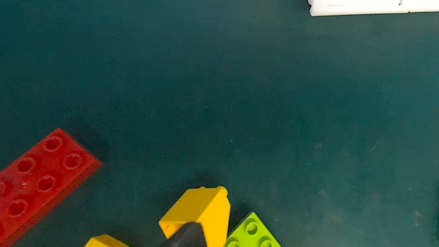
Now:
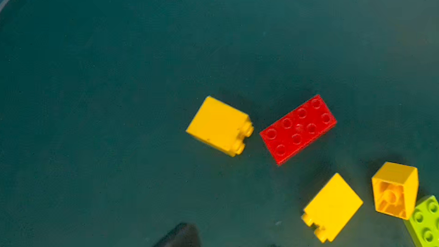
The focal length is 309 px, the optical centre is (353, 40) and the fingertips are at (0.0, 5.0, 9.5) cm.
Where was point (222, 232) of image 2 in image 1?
out of view
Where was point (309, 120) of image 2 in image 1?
[41, 173]
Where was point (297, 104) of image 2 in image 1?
[20, 152]
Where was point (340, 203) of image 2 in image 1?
out of view
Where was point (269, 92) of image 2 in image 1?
out of view
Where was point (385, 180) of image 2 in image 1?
[175, 221]
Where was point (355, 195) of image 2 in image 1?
out of view
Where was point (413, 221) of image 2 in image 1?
out of view
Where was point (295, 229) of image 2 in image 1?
out of view
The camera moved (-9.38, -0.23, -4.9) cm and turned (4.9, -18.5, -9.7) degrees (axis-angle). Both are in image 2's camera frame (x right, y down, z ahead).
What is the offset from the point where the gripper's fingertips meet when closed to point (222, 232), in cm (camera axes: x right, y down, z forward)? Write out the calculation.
In image 1: out of view, so can't triangulate
Depth ≈ 25.2 cm
Right of the camera ≈ -10.7 cm
Down from the camera ≈ 14.6 cm
Offset = (right, down, depth) − fingertips = (-10.7, 14.6, 25.2) − (0.0, 5.0, 9.5) = (-10.7, 9.6, 15.7) cm
Between the fingers? no
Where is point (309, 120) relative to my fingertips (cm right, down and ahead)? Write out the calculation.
In image 1: (41, 173)
Lens distortion: small
Corrected for the turn = (41, 173) rotated by (-4.9, 18.5, 9.7) degrees = (176, 134)
Shift in x = 176 − 309 = -133 px
Pixels from centre = 176 − 353 = -177 px
Depth = (focal length × move right − pixels from centre × move ahead) ÷ shift = (309 × (-9.38) − (-177) × (-4.9)) ÷ (-133) = (-2898.42 − 867.3) ÷ (-133) = -3765.72 ÷ (-133) = 28.3 cm
Right of the camera ≈ -4.1 cm
Down from the camera ≈ 6.9 cm
Offset = (right, down, depth) − fingertips = (-4.1, 6.9, 28.3) − (0.0, 5.0, 9.5) = (-4.1, 1.9, 18.8) cm
Between the fingers? no
